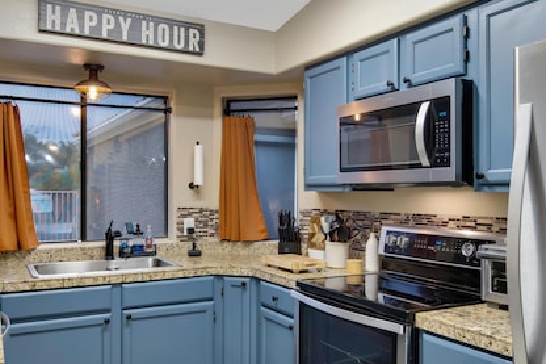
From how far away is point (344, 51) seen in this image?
2.84m

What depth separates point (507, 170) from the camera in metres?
1.96

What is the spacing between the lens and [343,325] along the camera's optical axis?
2.16 meters

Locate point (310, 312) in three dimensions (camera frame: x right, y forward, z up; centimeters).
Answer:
(18, 237, -64)

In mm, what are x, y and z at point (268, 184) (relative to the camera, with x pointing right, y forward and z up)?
(-36, 3707, -23)

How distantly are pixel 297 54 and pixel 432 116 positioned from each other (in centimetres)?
123

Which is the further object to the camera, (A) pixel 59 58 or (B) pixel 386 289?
(A) pixel 59 58

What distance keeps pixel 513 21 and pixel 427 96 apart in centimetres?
42

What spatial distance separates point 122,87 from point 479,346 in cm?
284

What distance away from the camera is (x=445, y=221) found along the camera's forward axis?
2.52 meters

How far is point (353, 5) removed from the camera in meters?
2.73

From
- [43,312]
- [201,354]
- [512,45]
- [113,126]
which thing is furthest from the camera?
[113,126]

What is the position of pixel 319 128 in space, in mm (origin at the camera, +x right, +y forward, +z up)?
(285, 3042, 327)

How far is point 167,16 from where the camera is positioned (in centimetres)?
298

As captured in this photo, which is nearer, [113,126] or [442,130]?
[442,130]

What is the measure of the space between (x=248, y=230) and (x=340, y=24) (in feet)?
5.04

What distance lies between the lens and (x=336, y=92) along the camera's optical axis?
9.56 feet

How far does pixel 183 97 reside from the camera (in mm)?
3624

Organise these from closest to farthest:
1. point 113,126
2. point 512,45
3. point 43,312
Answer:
1. point 512,45
2. point 43,312
3. point 113,126

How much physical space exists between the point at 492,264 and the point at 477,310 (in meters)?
0.19

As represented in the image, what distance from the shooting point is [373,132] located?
2525mm

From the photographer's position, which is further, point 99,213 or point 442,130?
point 99,213

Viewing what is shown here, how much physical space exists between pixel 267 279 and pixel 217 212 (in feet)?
3.35
